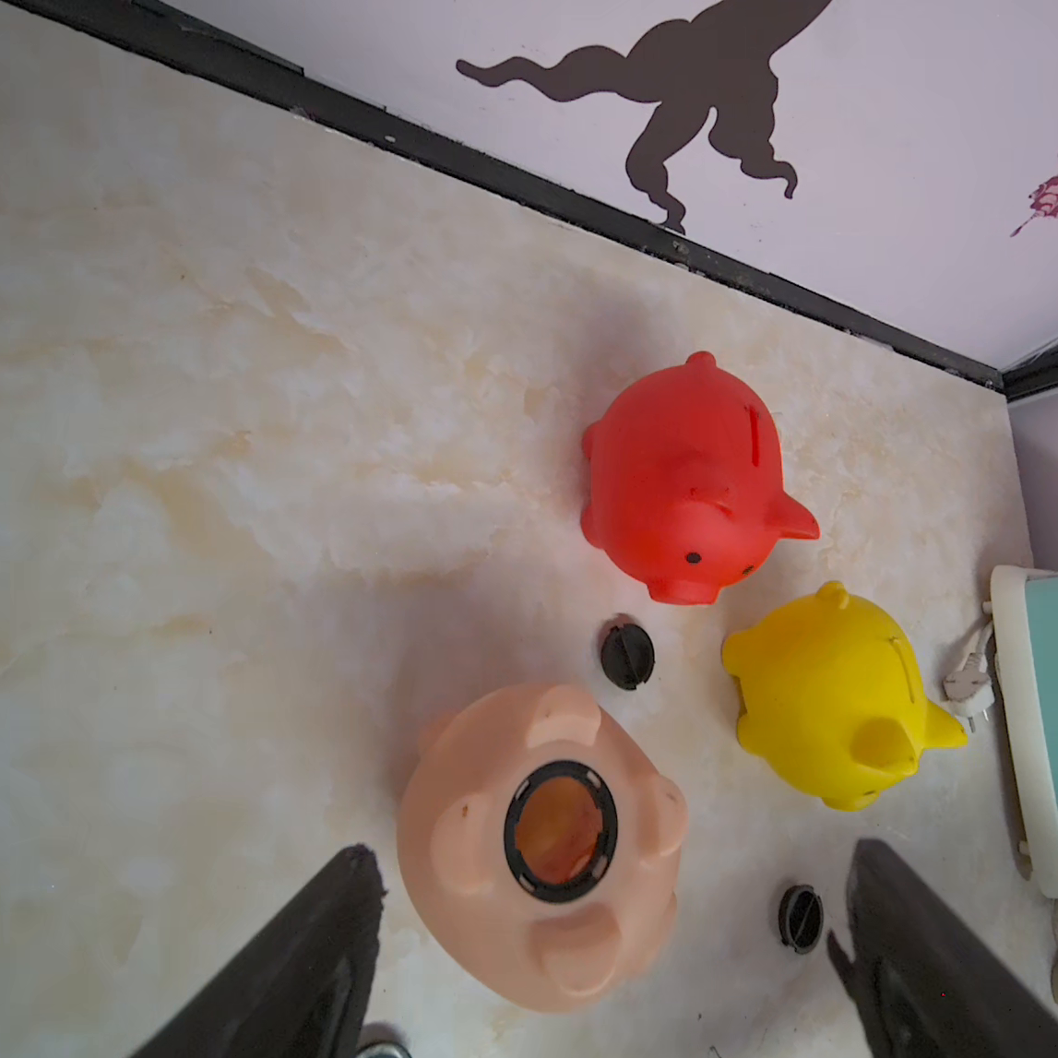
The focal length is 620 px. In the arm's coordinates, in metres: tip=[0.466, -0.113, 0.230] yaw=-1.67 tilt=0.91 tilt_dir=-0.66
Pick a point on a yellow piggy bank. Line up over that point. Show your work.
Yellow piggy bank: pixel (843, 720)
Going straight down, the gripper lands at: (330, 771)
Gap right in the image ~ 0.245 m
Gap up in the image ~ 0.018 m
Image right, in the arm's axes = (cos(yaw), sin(yaw)) = (cos(-1.67), sin(-1.67)) = (-0.099, -0.995)
Image up, in the arm's axes = (-sin(yaw), cos(yaw)) = (0.995, -0.099)
Move = gap right * image right + gap up * image up = 0.245 * (-0.099, -0.995) + 0.018 * (0.995, -0.099) = (-0.006, -0.246) m
New position = tip + move = (0.466, -0.113) + (-0.006, -0.246) = (0.460, -0.359) m
Distance to move = sqrt((-0.006)**2 + (-0.246)**2) = 0.246 m
Lined up already (within 0.02 m)? 0.246 >= 0.02, so no
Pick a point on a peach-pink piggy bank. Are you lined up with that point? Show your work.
Peach-pink piggy bank: pixel (541, 820)
Going straight down, the gripper lands at: (330, 771)
Gap right in the image ~ 0.057 m
Gap up in the image ~ -0.012 m
Image right, in the arm's axes = (cos(yaw), sin(yaw)) = (cos(-1.67), sin(-1.67)) = (-0.099, -0.995)
Image up, in the arm's axes = (-sin(yaw), cos(yaw)) = (0.995, -0.099)
Move = gap right * image right + gap up * image up = 0.057 * (-0.099, -0.995) + (-0.012) * (0.995, -0.099) = (-0.018, -0.056) m
New position = tip + move = (0.466, -0.113) + (-0.018, -0.056) = (0.448, -0.169) m
Distance to move = sqrt((-0.018)**2 + (-0.056)**2) = 0.059 m
Lined up (within 0.02 m)? 0.059 >= 0.02, so no
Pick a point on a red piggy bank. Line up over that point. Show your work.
Red piggy bank: pixel (689, 513)
Going straight down, the gripper lands at: (330, 771)
Gap right in the image ~ 0.128 m
Gap up in the image ~ 0.107 m
Image right, in the arm's axes = (cos(yaw), sin(yaw)) = (cos(-1.67), sin(-1.67)) = (-0.099, -0.995)
Image up, in the arm's axes = (-sin(yaw), cos(yaw)) = (0.995, -0.099)
Move = gap right * image right + gap up * image up = 0.128 * (-0.099, -0.995) + 0.107 * (0.995, -0.099) = (0.094, -0.138) m
New position = tip + move = (0.466, -0.113) + (0.094, -0.138) = (0.560, -0.251) m
Distance to move = sqrt(0.094**2 + (-0.138)**2) = 0.167 m
Lined up already (within 0.02 m)? 0.167 >= 0.02, so no
